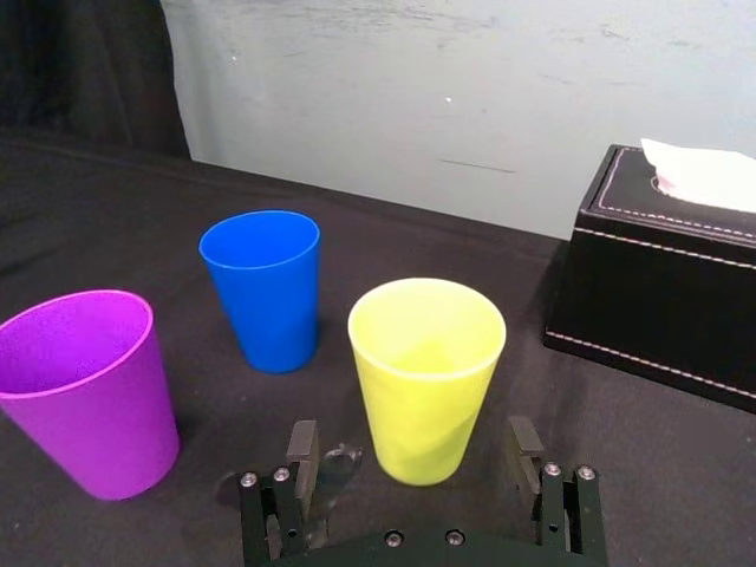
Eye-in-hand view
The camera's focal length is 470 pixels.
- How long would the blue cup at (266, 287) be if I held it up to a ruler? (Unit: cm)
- ~9 cm.
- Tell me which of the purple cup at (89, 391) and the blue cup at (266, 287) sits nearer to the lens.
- The purple cup.
